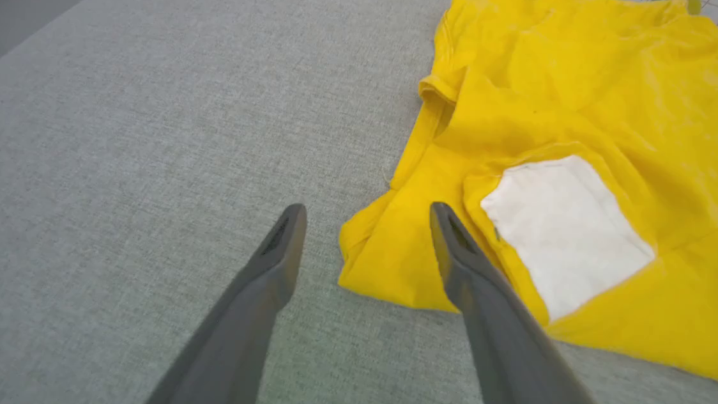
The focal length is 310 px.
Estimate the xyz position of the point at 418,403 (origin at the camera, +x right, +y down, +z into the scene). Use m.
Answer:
(0.020, 0.070, 0.109)

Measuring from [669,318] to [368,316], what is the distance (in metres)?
0.111

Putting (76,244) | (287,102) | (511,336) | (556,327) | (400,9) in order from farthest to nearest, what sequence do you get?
(400,9), (287,102), (76,244), (556,327), (511,336)

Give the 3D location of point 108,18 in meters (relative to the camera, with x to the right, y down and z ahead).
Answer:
(-0.187, -0.136, 0.217)

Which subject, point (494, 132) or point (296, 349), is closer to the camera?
point (296, 349)

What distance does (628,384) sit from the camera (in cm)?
10.9

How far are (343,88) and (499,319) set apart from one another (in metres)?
0.146

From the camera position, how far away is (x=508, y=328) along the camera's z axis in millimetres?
65

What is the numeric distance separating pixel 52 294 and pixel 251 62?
0.151 meters

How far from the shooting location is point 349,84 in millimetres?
176

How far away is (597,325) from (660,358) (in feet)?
0.092

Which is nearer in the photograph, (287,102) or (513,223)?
(513,223)

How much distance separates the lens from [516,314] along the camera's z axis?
0.220 ft

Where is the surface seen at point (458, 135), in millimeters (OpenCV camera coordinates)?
(45, -31, 141)

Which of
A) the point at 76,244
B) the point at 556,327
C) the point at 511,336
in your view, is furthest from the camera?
the point at 76,244

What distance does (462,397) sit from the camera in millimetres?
109

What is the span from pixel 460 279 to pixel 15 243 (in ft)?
0.609

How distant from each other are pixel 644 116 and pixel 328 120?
172mm

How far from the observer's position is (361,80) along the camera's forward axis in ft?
0.586

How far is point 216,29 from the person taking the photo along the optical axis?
0.204 meters

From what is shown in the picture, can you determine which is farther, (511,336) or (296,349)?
(296,349)

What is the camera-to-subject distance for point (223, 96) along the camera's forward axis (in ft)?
0.566

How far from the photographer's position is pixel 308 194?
144 mm
